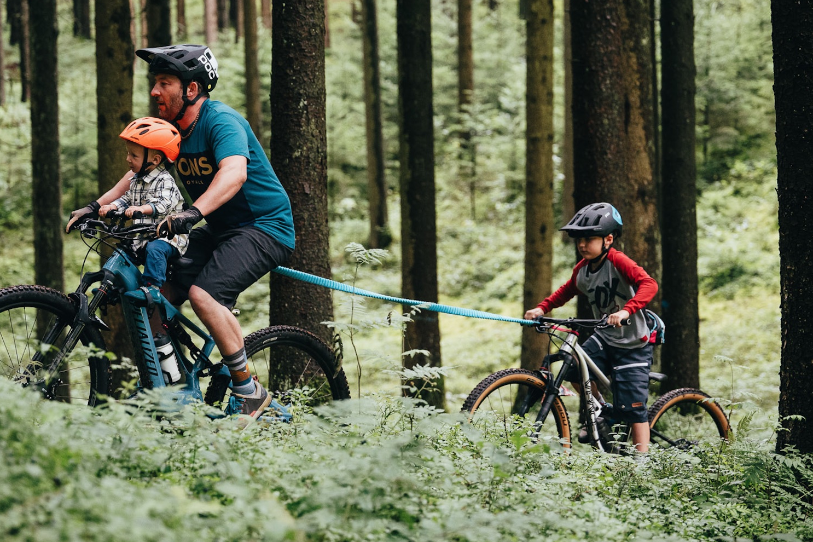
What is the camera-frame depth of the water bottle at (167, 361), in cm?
501.6
